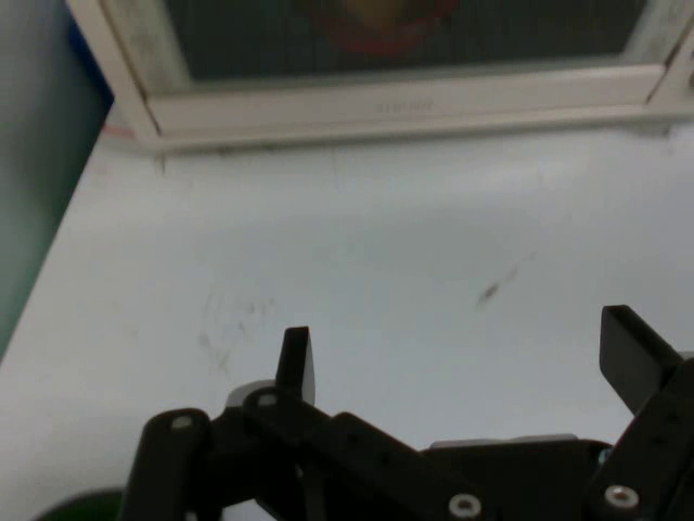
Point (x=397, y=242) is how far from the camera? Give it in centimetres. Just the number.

52.3

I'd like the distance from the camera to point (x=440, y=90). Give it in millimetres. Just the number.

508

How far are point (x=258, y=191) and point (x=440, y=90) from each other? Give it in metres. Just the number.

0.171

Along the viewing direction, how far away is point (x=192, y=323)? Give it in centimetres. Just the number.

49.4

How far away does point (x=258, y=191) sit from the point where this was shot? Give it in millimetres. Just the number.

556

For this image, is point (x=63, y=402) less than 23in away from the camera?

yes

